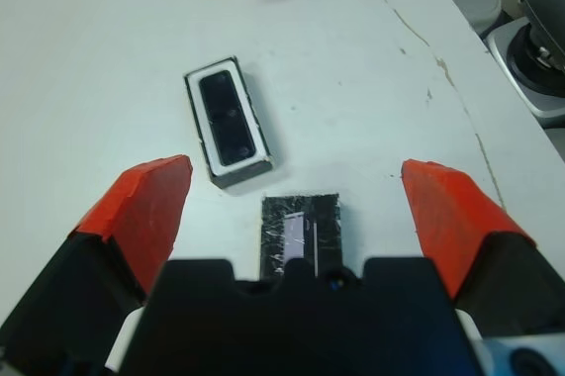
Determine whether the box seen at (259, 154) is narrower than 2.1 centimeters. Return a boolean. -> false
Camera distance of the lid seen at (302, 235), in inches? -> 8.5 inches
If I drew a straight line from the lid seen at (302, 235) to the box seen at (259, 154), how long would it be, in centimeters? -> 7.3 centimeters
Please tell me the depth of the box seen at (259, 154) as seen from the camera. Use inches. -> 9.3 inches
